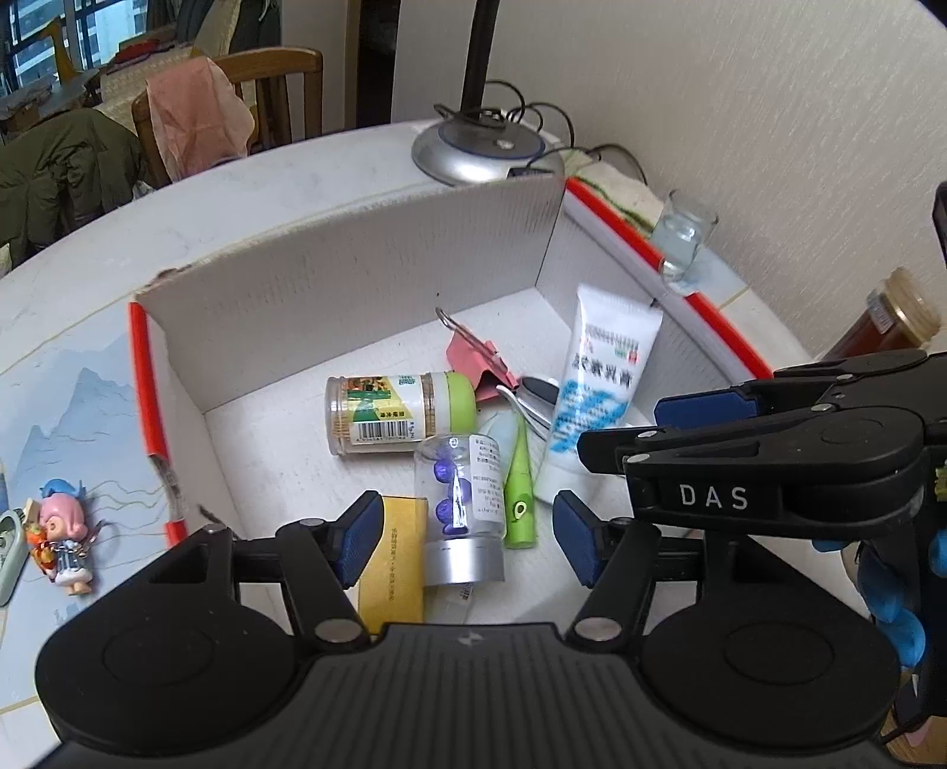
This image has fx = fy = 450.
The true length of the silver cap at (472, 559), not its pixel size, is 1.4 in.
As the crow flies, the green pen at (518, 492) to the silver cap at (472, 559) is 2.8 in.
Comparing the green pen with the yellow box, the nearer to the camera is the yellow box.
